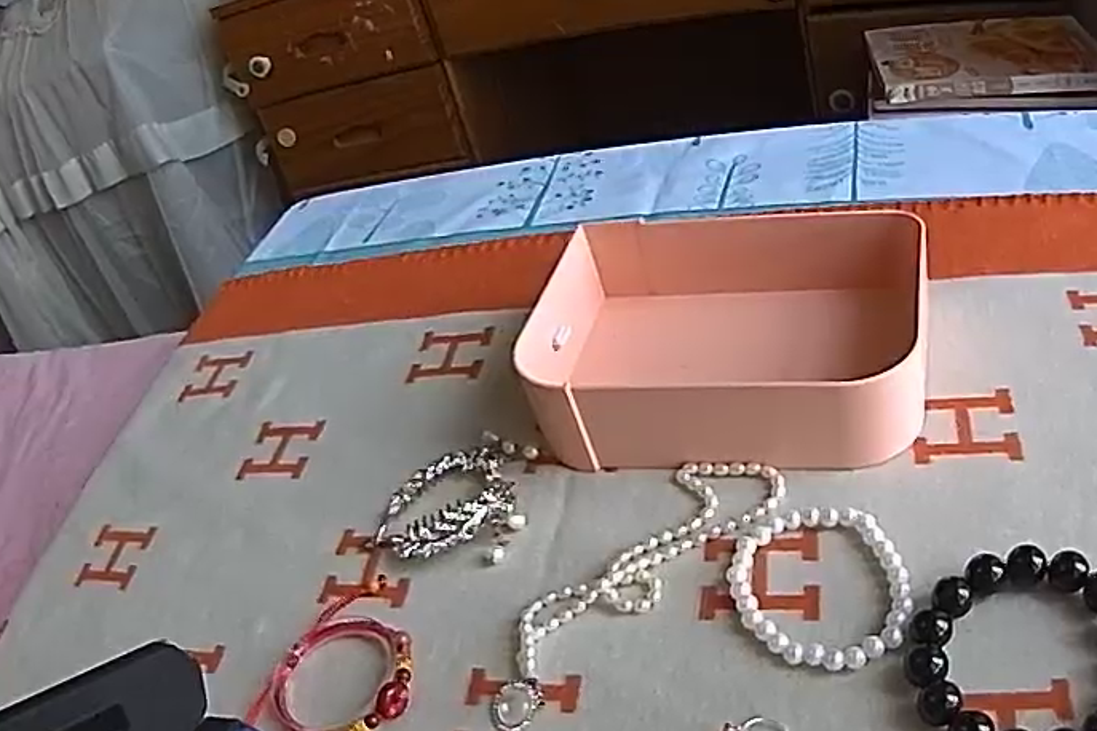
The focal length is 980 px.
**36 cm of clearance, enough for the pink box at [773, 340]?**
Yep.

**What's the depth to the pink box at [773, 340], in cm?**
About 47.2 cm.

